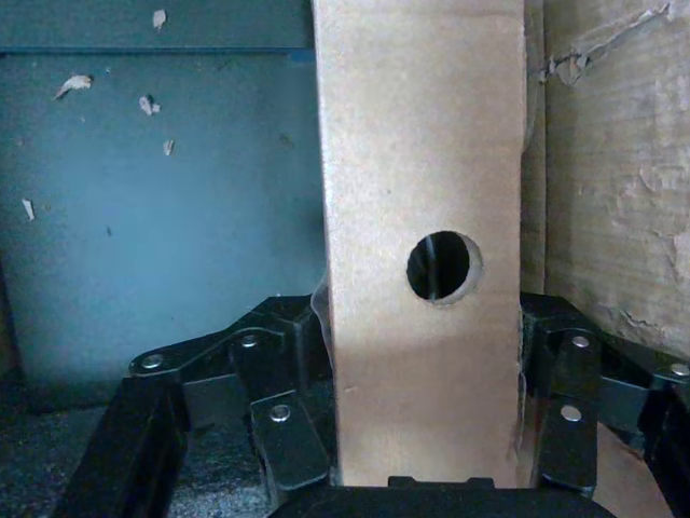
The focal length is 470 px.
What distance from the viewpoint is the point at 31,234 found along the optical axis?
23.3cm

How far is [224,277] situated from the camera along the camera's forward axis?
24.6cm

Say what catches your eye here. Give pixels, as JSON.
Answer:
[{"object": "cardboard box", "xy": [421, 161]}, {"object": "carton wall", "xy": [685, 195]}]

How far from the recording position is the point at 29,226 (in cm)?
23.2

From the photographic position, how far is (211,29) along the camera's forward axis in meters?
0.209

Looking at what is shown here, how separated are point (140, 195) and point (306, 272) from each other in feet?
0.284

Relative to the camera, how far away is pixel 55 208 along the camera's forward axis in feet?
0.757

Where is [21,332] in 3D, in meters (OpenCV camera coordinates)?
(-0.157, 0.036, 0.243)

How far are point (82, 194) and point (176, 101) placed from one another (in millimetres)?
62

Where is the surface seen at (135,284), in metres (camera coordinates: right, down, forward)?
(-0.103, 0.013, 0.242)

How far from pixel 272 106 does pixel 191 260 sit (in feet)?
0.280

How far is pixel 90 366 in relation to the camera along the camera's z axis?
0.249 m

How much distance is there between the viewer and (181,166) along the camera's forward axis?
231 millimetres

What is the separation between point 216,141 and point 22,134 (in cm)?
8.3

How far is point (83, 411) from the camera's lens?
9.97 inches
